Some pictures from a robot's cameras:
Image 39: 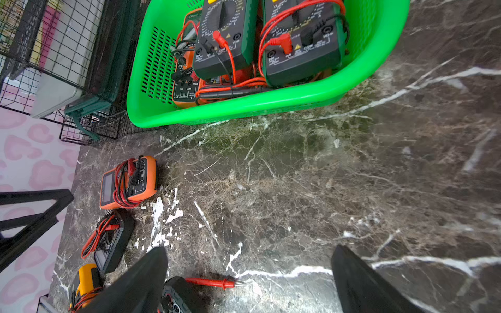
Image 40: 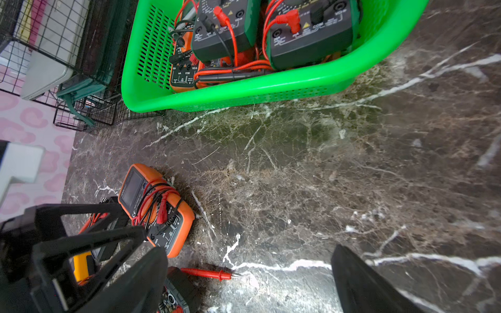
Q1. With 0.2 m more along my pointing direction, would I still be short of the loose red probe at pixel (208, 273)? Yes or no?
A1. no

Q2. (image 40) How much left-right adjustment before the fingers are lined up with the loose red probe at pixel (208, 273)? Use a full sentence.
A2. Measured sideways from the fingers, the position of the loose red probe at pixel (208, 273) is 0.059 m left.

